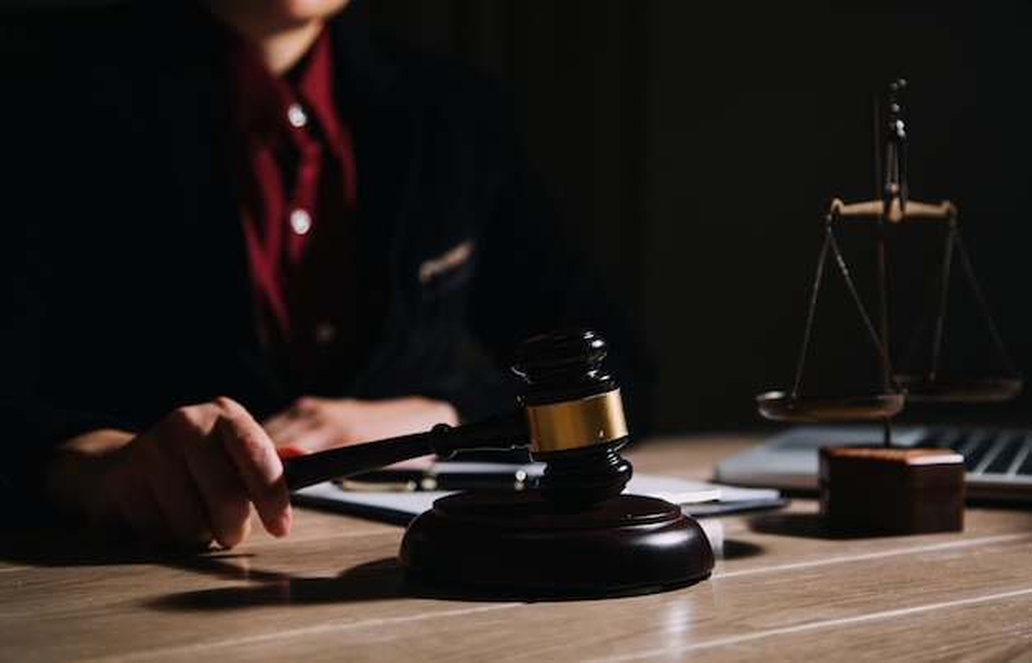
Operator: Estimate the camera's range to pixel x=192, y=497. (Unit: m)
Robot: 0.949
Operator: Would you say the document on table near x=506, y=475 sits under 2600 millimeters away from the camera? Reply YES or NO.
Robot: YES
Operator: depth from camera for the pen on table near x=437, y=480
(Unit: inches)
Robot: 43.3
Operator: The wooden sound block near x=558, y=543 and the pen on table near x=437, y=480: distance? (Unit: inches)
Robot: 10.5
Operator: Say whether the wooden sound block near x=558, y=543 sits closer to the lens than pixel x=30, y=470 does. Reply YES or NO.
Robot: YES
